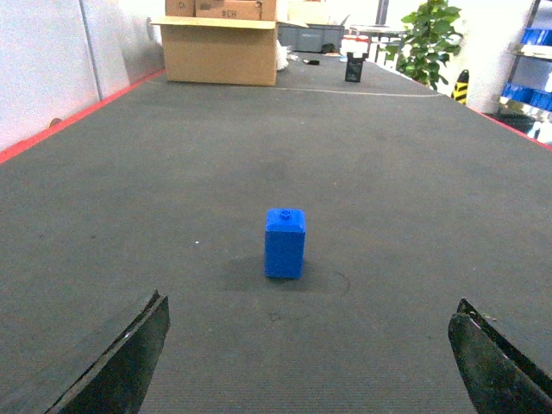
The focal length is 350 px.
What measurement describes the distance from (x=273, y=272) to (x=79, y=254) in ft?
0.82

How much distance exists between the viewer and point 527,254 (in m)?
0.49

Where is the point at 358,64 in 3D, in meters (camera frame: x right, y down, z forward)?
(0.348, -0.710, 1.627)

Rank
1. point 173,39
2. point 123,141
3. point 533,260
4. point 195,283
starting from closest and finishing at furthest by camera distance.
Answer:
point 195,283
point 533,260
point 123,141
point 173,39

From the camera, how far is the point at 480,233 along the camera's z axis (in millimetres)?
530

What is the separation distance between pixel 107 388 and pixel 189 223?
452 millimetres

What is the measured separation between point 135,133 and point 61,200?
0.36 metres

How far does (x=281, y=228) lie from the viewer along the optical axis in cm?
38.4

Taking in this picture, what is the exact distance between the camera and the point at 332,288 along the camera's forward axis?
0.41 m

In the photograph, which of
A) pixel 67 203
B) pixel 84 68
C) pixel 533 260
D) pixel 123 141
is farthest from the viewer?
pixel 84 68

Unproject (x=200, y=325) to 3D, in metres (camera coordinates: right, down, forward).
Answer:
(-0.085, 0.112, 0.352)

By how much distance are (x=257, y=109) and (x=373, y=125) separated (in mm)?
371

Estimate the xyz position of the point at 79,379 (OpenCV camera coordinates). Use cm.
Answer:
(-3.9, 3.2, 6.7)

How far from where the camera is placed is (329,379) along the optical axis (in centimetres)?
30.8

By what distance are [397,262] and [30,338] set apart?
412 millimetres

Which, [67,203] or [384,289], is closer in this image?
[384,289]

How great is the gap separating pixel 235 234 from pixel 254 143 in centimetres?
39.6

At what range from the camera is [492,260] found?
47.0cm

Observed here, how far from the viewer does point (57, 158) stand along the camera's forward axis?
2.312 ft

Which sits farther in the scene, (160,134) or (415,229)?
(160,134)

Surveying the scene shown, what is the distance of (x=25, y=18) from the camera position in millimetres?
797

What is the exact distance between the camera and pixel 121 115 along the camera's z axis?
0.99m
